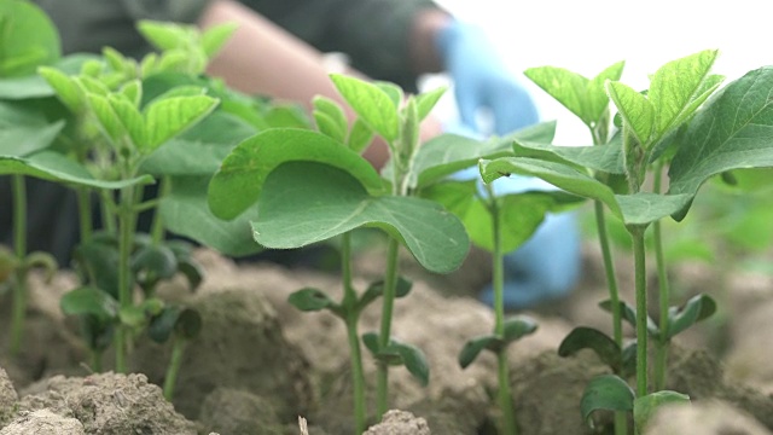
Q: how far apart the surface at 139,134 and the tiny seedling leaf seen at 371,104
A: ~77 mm
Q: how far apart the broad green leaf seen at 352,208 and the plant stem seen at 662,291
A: ~104 mm
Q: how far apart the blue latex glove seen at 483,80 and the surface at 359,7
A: ~183 mm
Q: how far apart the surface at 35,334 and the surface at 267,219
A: ~192 mm
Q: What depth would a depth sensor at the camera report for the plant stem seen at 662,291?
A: ~436 mm
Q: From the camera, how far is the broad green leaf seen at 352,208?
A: ~412 mm
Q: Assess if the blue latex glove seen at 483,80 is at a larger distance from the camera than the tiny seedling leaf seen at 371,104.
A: yes
